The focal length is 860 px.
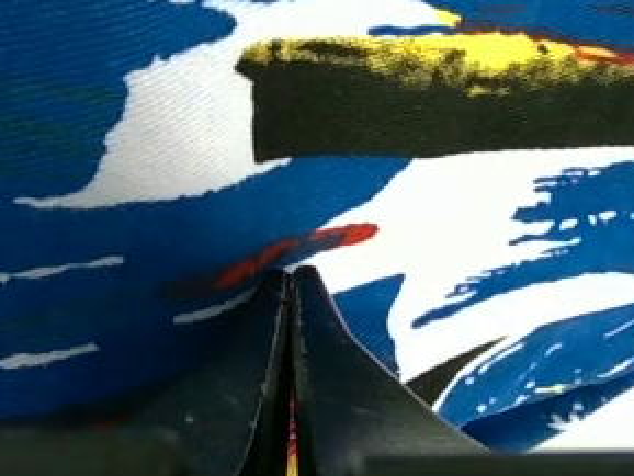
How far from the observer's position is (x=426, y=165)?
0.157 metres

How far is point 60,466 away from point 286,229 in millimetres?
109

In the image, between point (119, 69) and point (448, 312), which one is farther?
point (448, 312)

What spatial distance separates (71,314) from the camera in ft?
0.401

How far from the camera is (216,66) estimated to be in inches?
4.64

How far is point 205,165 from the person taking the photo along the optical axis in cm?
12.4

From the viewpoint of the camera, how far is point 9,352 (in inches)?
4.70

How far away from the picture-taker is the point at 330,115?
5.37 inches

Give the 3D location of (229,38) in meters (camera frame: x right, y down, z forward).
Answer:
(-0.012, -0.028, 0.117)

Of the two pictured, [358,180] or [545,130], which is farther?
[545,130]

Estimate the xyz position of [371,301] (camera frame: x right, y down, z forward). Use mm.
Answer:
(10, 12, 168)

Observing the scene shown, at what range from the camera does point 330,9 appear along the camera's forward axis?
0.127 metres

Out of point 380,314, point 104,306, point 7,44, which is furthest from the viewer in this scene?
point 380,314

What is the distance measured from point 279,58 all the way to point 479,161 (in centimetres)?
5.6

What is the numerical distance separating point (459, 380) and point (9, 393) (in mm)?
112

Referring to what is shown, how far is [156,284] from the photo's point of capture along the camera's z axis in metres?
0.129

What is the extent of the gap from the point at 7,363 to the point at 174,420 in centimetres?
4.6

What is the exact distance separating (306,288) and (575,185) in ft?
0.272

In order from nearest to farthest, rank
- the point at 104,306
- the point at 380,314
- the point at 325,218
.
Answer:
the point at 104,306, the point at 325,218, the point at 380,314

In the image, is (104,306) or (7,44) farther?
(104,306)

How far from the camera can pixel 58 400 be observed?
0.416ft

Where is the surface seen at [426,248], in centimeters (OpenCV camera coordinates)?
(2.1, 0.2, 17.1)
